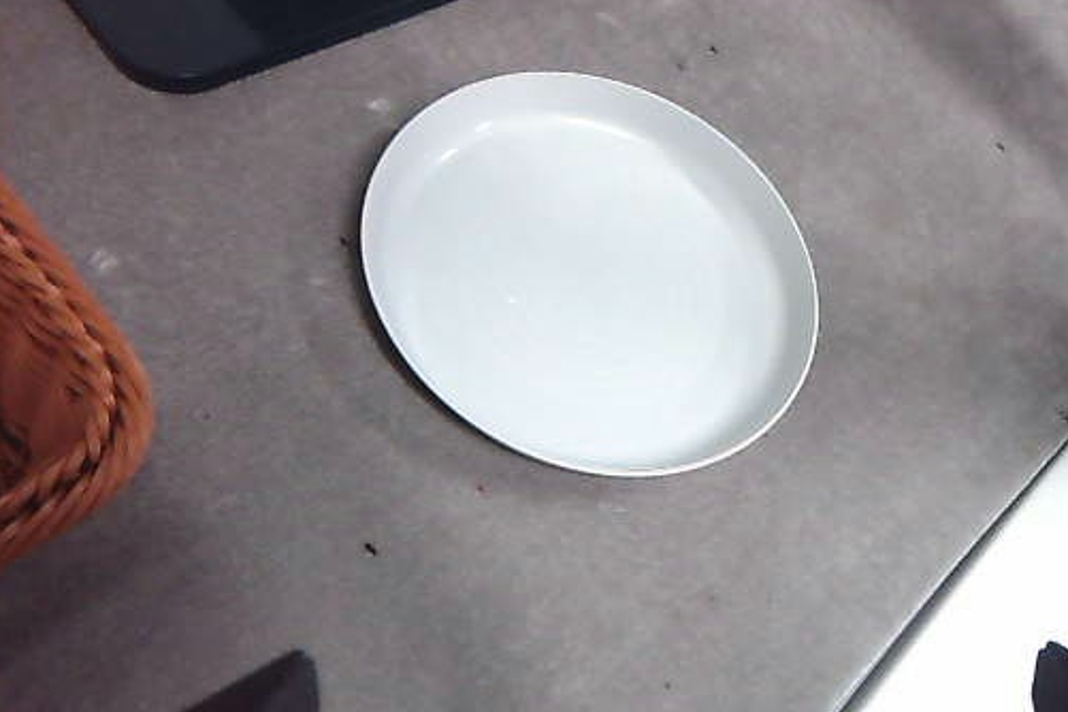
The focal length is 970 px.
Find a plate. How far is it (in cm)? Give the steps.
Location: (589, 273)
Endpoints: (376, 168), (801, 381)
Size in pixels = sqrt((801 - 376)^2 + (381 - 168)^2) = 475 px
Real size ≈ 18.7 cm
Depth = focal length * real size / size in pixels = 970 * 18.7 / 475 = 38.2 cm
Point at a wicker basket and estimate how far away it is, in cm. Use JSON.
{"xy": [62, 380], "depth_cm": 26.4}
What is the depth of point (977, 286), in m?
0.479
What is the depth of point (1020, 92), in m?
0.555
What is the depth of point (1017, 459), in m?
0.443
